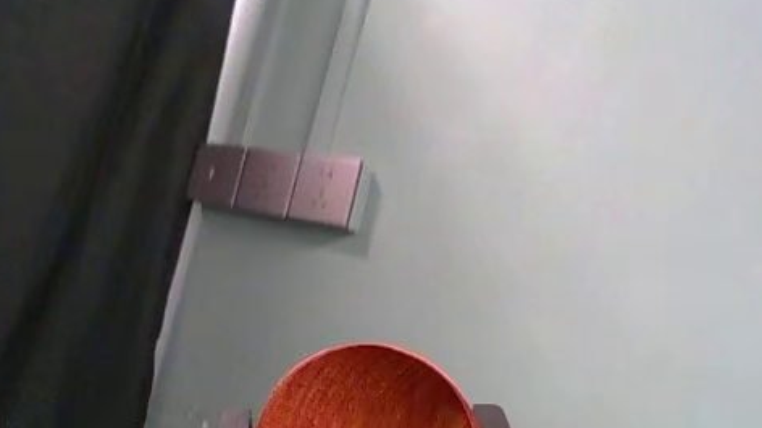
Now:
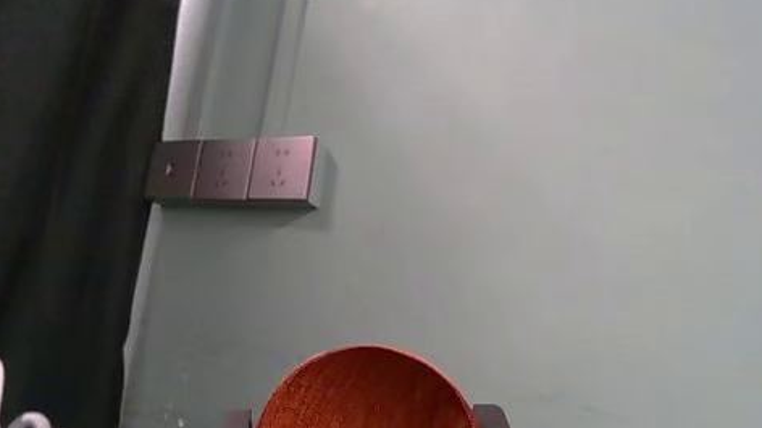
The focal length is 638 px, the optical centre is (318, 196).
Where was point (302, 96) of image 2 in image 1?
[352, 111]
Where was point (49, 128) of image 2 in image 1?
[96, 126]
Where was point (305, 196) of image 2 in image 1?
[346, 221]
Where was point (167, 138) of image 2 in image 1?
[212, 141]
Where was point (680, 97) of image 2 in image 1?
[754, 171]
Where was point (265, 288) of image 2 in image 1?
[297, 306]
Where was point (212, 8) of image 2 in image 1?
[268, 4]
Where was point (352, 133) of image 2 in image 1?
[400, 159]
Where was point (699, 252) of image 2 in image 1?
[750, 343]
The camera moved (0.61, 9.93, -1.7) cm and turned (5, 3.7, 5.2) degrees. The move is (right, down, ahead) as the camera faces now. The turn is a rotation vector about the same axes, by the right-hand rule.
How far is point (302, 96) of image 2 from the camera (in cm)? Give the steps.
Same point in image 1: (352, 111)
Lens distortion: small
Without the rotation = (352, 111) rotated by (-5, -3.7, -5.2) degrees = (305, 166)
Disparity in y = 166 − 96 = 70 px
Pixels from centre = 166 − 196 = -30 px
Depth = (focal length × move down − pixels from centre × move ahead) / disparity = (638 × 9.93 − (-30) × (-1.7)) / 70 = (6335.34 − 51) / 70 = 6284.34 / 70 = 89.8 cm
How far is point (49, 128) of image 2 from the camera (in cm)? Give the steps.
Same point in image 1: (96, 126)
Lens distortion: small
Without the rotation = (96, 126) rotated by (-5, -3.7, -5.2) degrees = (47, 204)
Disparity in y = 204 − 128 = 76 px
Pixels from centre = 204 − 196 = 8 px
Depth = (focal length × move down − pixels from centre × move ahead) / disparity = (638 × 9.93 − 8 × (-1.7)) / 76 = (6335.34 − (-13.6)) / 76 = 6348.94 / 76 = 83.5 cm
